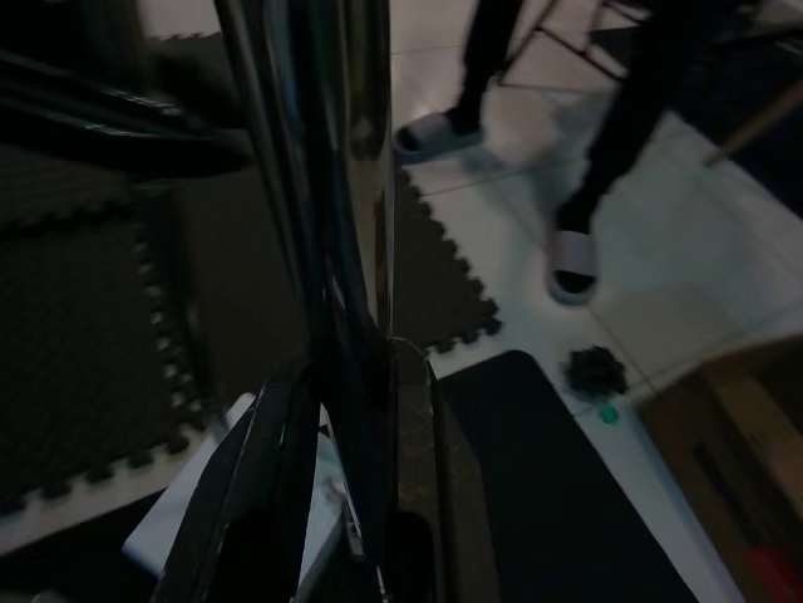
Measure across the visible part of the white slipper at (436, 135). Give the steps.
Physical span ~ 8.8 cm
Edge pixels: (430, 114), (442, 153)
Span in the image = sqrt((442 - 430)**2 + (153 - 114)**2) = 41 px
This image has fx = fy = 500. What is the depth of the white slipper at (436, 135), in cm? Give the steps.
Depth = focal length * physical span / span in the image = 500 * 8.8 / 41 = 107.3 cm
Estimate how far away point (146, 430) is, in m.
0.688
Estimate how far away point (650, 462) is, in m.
0.774
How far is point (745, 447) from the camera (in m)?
0.637
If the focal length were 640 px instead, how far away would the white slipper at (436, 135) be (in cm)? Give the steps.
Depth = focal length * physical span / span in the image = 640 * 8.8 / 41 = 137.4 cm
